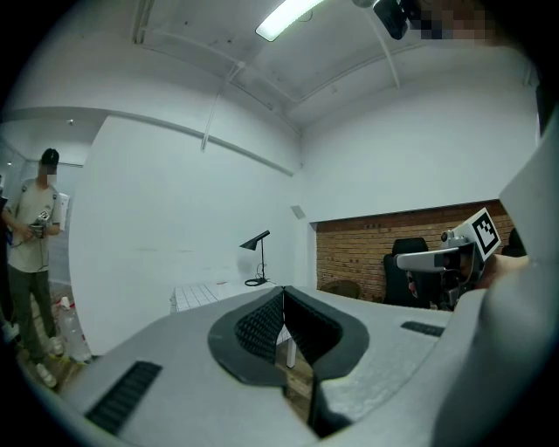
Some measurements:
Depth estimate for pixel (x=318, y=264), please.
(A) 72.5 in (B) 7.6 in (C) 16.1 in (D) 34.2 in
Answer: A
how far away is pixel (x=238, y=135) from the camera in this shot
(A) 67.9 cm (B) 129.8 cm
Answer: B
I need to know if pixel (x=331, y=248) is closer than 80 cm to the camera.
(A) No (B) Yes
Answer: A
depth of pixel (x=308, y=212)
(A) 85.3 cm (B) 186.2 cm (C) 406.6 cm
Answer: B
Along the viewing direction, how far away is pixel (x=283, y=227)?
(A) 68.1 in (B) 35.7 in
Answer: A
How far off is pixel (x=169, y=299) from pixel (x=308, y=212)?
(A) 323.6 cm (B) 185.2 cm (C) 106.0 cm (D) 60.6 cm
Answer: B
